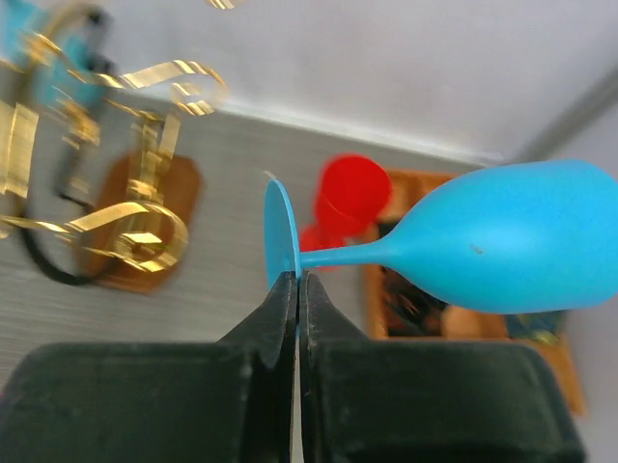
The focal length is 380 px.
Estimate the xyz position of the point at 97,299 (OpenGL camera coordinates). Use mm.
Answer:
(-262, -81, -476)

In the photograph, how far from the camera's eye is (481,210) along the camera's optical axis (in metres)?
0.17

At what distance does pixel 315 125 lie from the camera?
0.66 m

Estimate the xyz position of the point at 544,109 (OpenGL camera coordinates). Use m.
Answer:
(0.377, 0.198, -0.588)

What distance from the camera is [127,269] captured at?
486mm

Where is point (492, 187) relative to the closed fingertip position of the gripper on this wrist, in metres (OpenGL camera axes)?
(0.089, 0.040, -0.024)

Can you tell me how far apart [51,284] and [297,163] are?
1.261 ft

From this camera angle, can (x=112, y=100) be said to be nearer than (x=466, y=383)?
No

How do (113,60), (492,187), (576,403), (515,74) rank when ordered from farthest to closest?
(113,60)
(515,74)
(576,403)
(492,187)

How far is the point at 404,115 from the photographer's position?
24.82 inches

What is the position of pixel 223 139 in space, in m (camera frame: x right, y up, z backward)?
(-0.130, 0.156, -0.613)

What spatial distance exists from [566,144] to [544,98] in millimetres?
87

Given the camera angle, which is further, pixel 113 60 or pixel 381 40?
pixel 113 60

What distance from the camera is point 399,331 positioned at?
0.46 m

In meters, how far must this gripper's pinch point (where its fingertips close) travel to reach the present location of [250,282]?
0.38

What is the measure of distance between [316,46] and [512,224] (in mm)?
465

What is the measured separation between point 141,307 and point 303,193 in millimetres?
284

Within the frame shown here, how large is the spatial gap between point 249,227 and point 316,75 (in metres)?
0.26

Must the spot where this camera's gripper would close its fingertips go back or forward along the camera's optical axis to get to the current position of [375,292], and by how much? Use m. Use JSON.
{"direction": "forward", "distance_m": 0.346}

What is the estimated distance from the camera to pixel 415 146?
0.67 m

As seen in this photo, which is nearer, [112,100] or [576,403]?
[576,403]

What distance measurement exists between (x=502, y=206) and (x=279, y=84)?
509 millimetres

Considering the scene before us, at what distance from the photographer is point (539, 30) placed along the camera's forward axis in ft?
1.57

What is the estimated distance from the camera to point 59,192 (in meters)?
0.52

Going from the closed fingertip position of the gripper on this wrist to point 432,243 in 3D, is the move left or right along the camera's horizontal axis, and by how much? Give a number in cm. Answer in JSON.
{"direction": "right", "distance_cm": 6.0}

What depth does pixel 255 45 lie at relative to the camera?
54.7cm

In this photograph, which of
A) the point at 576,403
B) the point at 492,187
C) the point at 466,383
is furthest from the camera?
the point at 576,403
